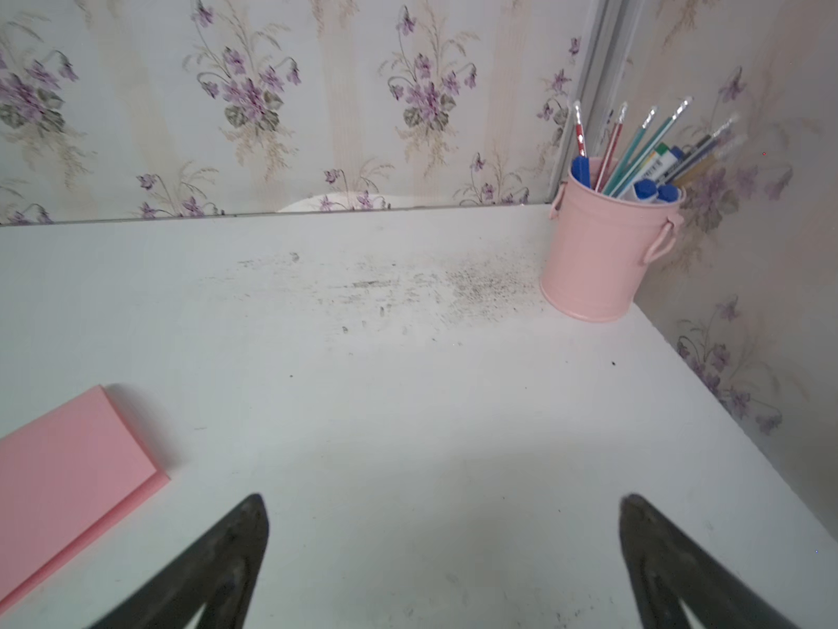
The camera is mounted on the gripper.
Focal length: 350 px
How far away along the pointing direction is the pink paper seen at (x=33, y=489) from the gripper fingertips?
A: 34.1cm B: 16.6cm C: 8.1cm
C
How much left-right adjustment before the fingers are lined up with the pink paper seen at (x=33, y=489)?
A: 24.4cm left B: 24.4cm right
A
